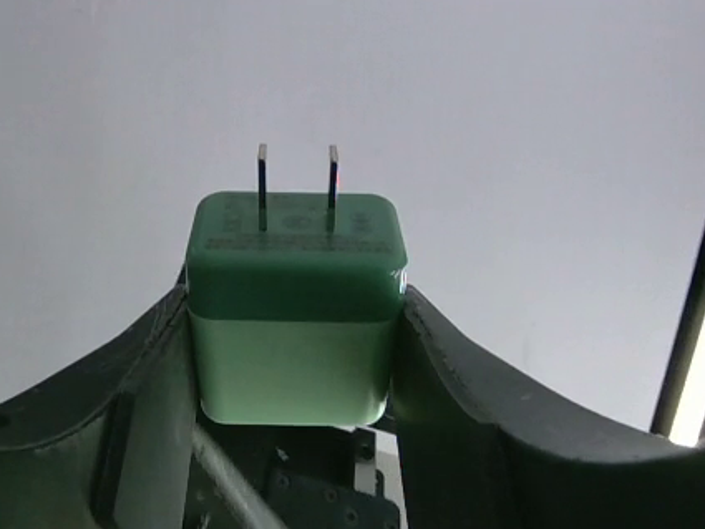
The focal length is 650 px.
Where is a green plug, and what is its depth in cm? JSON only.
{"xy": [297, 276], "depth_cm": 11.5}
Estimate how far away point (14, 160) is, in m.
0.721
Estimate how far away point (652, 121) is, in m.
0.797
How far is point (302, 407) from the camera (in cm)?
13.5
